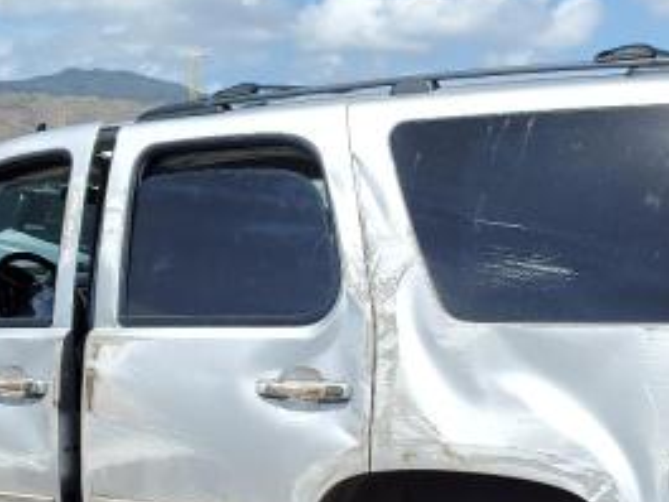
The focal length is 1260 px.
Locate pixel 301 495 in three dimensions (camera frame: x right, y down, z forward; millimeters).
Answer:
(-85, 635, 3220)

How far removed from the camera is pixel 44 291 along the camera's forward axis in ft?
14.0

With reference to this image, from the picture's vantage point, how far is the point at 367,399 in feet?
10.3

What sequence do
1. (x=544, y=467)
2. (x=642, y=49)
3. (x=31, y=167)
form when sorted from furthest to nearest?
(x=31, y=167) → (x=642, y=49) → (x=544, y=467)

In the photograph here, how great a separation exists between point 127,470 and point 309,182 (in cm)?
96

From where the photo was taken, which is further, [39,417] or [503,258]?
[39,417]

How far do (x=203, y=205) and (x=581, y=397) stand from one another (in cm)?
131

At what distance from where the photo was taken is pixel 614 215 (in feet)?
9.71

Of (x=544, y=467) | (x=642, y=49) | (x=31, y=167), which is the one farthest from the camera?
(x=31, y=167)

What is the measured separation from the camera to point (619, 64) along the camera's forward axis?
3309mm

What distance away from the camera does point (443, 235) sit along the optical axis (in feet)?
10.4

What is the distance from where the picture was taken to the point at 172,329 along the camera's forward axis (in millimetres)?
3521

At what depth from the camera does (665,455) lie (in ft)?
9.02

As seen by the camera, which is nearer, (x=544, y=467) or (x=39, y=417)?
(x=544, y=467)

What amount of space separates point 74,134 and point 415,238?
132cm

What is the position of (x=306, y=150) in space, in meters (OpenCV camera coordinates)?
(-0.08, -0.27, 3.45)

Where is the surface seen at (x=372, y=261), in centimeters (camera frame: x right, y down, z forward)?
(10, 3, 321)

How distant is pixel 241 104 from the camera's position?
3.78 m

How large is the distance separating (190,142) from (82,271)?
0.51 metres

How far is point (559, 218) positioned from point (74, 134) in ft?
5.45

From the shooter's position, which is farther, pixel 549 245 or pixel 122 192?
pixel 122 192

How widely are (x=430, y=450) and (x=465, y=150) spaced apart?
0.76 meters

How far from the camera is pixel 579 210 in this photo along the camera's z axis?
3004mm
